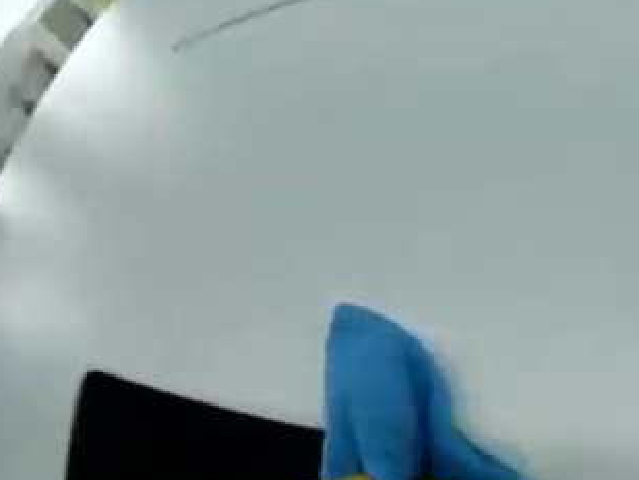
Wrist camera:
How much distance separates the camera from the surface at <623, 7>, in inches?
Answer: 6.6 inches
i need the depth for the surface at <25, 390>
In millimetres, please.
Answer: 270 millimetres
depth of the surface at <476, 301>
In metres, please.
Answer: 0.143 metres
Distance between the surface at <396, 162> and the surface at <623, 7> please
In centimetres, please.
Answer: 15.9 centimetres
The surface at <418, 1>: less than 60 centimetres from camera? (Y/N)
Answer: Y
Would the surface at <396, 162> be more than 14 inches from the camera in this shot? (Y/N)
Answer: N
